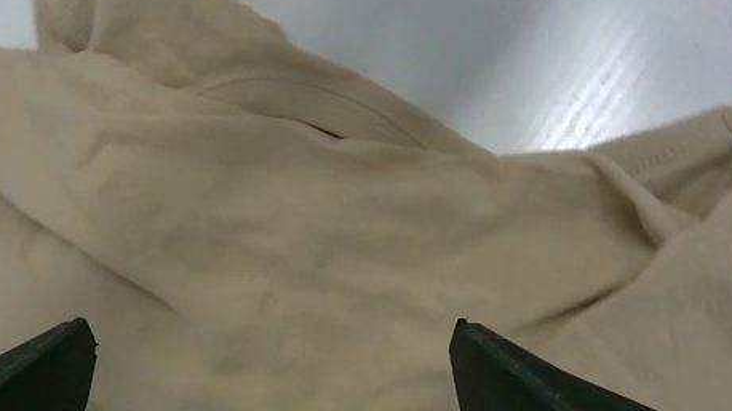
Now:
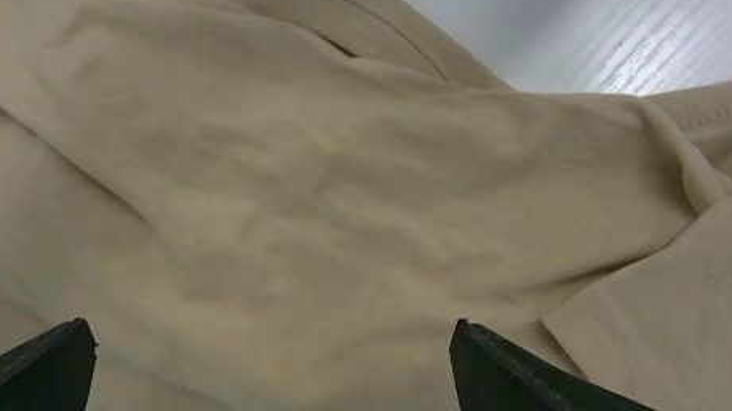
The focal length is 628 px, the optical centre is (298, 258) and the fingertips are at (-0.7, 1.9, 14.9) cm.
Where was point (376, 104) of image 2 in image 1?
[363, 180]
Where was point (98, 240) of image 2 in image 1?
[133, 330]
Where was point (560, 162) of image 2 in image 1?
[530, 213]
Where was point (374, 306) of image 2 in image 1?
[382, 359]
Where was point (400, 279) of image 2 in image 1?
[401, 333]
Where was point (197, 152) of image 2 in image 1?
[211, 243]
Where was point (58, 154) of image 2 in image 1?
[91, 258]
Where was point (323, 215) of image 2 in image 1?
[327, 284]
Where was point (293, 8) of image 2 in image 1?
[281, 104]
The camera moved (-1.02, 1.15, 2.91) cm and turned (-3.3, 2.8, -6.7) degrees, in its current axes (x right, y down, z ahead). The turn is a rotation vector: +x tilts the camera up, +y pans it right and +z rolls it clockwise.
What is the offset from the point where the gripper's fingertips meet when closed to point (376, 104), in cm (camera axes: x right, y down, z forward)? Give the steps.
In image 1: (363, 180)
Lens distortion: small
With the camera's turn undone = (363, 180) rotated by (3.3, -2.8, 6.7) degrees = (343, 150)
Parallax in y = 150 - 104 = 46 px
Pixels from centre = 150 - 258 = -108 px
Depth = (focal length × move down - pixels from centre × move ahead) / parallax = (628 × 1.15 - (-108) × 2.91) / 46 = (722.2 - (-314.28)) / 46 = 1036.48 / 46 = 22.5 cm
Right of the camera = (x - centre x) × depth / focal length = (376 - 298) × 22.5 / 628 = 2.8 cm
Down from the camera = (y - centre y) × depth / focal length = (104 - 258) × 22.5 / 628 = -5.5 cm
From the fingertips = (right, down, depth) - fingertips = (2.8, -5.5, 22.5) - (-0.7, 1.9, 14.9) = (3.5, -7.4, 7.6) cm
Between the fingers? no
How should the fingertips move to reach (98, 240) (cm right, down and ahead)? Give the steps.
In image 1: (133, 330)
Lens distortion: small
With the camera's turn undone = (133, 330) rotated by (3.3, -2.8, 6.7) degrees = (95, 273)
Parallax in y = 273 - 240 = 33 px
Pixels from centre = 273 - 258 = 15 px
Depth = (focal length × move down - pixels from centre × move ahead) / parallax = (628 × 1.15 - 15 × 2.91) / 33 = (722.2 - 43.65) / 33 = 678.55 / 33 = 20.6 cm
Right of the camera = (x - centre x) × depth / focal length = (98 - 298) × 20.6 / 628 = -6.6 cm
Down from the camera = (y - centre y) × depth / focal length = (240 - 258) × 20.6 / 628 = -0.6 cm
From the fingertips = (right, down, depth) - fingertips = (-6.6, -0.6, 20.6) - (-0.7, 1.9, 14.9) = (-5.9, -2.5, 5.7) cm
Between the fingers? no
